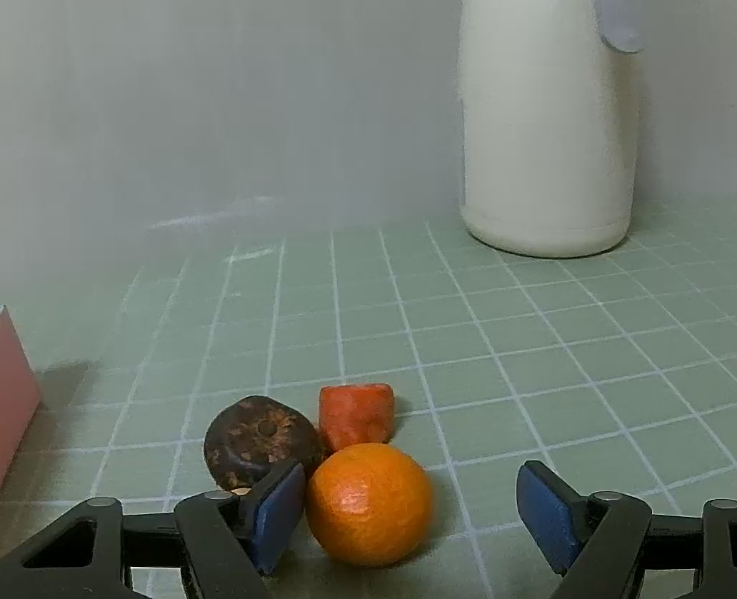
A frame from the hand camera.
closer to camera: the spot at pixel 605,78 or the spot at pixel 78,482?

The spot at pixel 78,482.

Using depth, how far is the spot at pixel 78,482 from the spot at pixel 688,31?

56.9 cm.

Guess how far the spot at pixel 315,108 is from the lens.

41.7 cm.

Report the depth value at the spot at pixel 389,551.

14.0 cm.

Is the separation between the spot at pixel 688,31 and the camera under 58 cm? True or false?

True.

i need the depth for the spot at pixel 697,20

38.2 cm.

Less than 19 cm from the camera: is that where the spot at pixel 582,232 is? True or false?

False.

